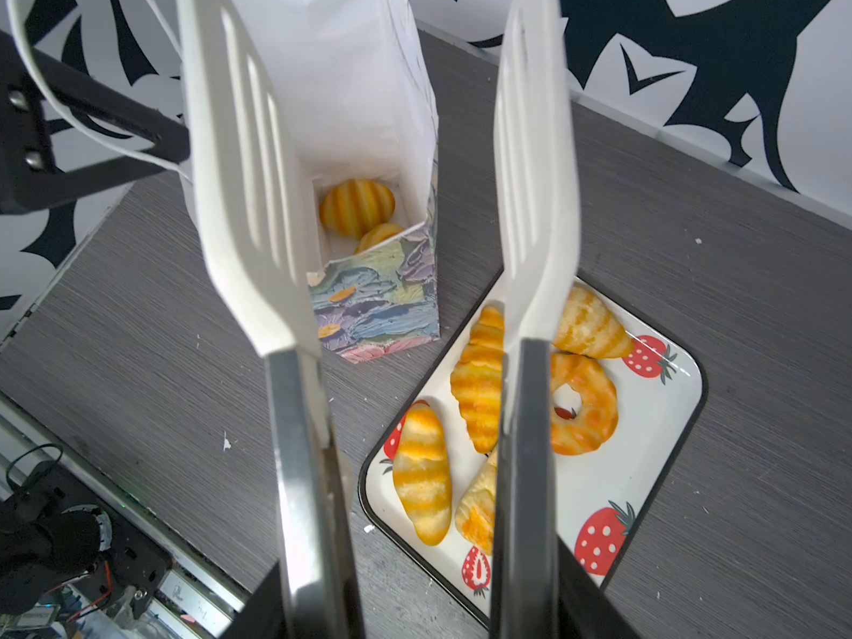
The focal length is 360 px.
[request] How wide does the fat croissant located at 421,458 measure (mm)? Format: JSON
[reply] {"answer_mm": 59}
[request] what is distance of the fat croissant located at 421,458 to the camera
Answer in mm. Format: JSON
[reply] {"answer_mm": 377}
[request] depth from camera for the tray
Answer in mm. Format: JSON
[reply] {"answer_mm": 400}
